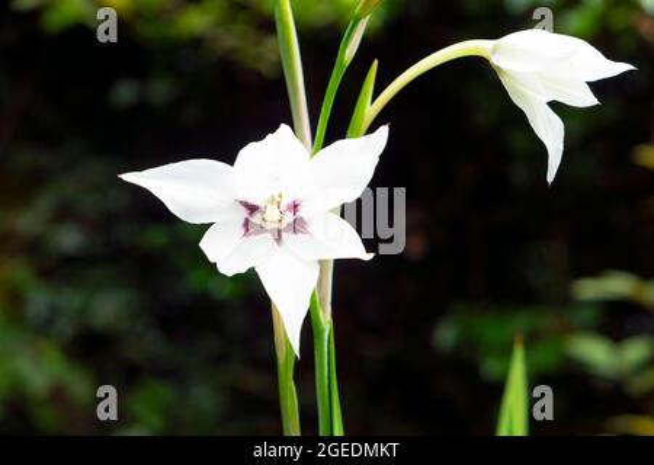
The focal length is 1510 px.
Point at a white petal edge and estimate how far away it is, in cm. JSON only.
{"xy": [191, 188], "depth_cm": 47.4}
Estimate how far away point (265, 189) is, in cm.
48.2
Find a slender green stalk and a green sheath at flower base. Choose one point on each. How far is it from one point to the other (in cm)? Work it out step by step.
Slender green stalk: pixel (321, 366), depth ~ 50.9 cm
Green sheath at flower base: pixel (337, 74), depth ~ 49.1 cm
Gap across the image ~ 9.7 cm
Depth gap = 50.9 - 49.1 = 1.8 cm
Straight-line distance = sqrt(gap across the image**2 + depth gap**2) = sqrt(9.7**2 + 1.8**2) = 9.9 cm
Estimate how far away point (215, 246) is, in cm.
47.8
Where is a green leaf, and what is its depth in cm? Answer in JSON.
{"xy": [515, 397], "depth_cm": 58.5}
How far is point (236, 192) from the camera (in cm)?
48.1
